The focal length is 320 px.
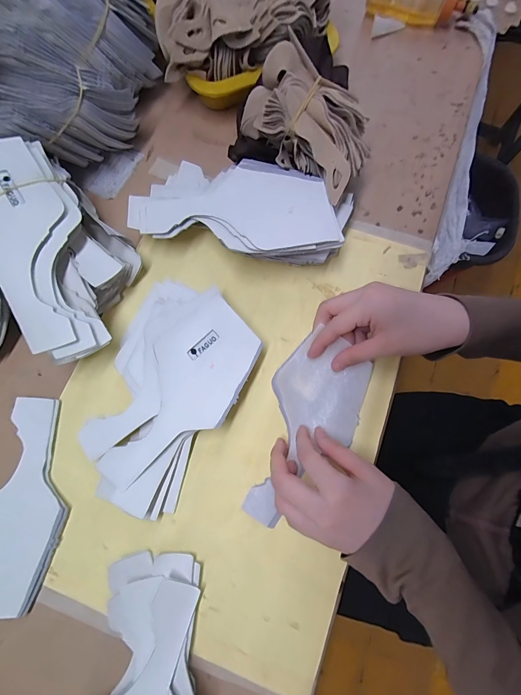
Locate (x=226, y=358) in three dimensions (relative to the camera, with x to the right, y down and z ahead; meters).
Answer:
(-0.033, 0.011, 0.315)

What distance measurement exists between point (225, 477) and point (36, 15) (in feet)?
1.553

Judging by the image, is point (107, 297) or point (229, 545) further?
point (107, 297)

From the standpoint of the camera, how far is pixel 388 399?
32.3 cm

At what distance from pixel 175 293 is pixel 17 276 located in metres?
0.137

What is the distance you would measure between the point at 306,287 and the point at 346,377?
10.8 centimetres

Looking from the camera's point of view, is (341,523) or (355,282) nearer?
(341,523)

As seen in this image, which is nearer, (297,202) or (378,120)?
(297,202)

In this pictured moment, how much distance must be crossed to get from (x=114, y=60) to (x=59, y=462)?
429 mm

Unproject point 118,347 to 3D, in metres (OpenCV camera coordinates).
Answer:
(-0.149, -0.001, 0.337)

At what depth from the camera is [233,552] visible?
0.298 m

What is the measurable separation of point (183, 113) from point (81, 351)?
0.327 meters

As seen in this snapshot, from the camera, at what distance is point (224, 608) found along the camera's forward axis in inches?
11.40

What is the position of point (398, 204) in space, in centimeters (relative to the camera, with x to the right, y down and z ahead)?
(16.4, -17.0, 38.0)

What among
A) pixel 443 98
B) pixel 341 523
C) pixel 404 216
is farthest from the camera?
pixel 443 98

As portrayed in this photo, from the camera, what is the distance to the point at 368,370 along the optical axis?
0.319 metres

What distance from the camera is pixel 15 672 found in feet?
0.905

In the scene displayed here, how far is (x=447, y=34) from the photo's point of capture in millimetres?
436

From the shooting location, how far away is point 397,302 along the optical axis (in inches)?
10.93

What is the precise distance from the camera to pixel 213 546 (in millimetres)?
300

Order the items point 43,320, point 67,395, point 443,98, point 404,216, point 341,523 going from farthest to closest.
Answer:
point 443,98 > point 404,216 > point 67,395 > point 43,320 > point 341,523

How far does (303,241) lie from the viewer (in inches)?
12.37

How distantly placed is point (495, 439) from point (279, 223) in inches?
14.28
